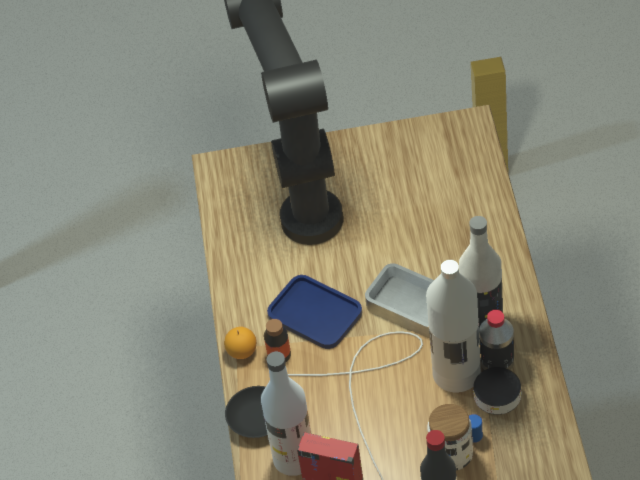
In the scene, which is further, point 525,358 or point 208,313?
point 208,313

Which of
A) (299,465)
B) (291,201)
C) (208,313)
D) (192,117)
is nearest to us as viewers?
(299,465)

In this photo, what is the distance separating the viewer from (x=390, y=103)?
5.247 metres

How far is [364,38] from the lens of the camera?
213.05 inches

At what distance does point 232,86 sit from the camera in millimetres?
5342

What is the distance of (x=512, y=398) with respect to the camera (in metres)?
3.462

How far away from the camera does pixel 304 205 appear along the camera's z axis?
3718 mm

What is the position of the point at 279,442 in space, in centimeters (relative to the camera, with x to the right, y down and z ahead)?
(-7.0, 35.0, 336.5)

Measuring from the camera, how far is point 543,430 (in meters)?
3.456

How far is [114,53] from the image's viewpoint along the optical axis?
5.465 metres

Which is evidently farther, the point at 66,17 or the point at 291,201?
the point at 66,17

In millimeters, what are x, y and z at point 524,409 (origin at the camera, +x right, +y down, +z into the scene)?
(366, 303, 3488)

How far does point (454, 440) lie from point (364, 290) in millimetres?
452

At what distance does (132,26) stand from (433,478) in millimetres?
2599

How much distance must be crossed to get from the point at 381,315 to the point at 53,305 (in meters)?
1.498

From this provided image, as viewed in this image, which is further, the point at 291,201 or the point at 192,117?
the point at 192,117

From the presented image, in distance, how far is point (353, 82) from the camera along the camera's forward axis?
17.417ft

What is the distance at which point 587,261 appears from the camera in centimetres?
484.6

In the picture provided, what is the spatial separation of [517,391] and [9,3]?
8.779ft

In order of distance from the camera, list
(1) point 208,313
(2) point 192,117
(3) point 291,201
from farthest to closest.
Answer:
(2) point 192,117, (1) point 208,313, (3) point 291,201

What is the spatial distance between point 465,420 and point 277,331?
1.317 feet

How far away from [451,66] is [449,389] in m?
1.945

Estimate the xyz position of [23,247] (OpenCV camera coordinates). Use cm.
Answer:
(-76.8, 1.9, 504.5)
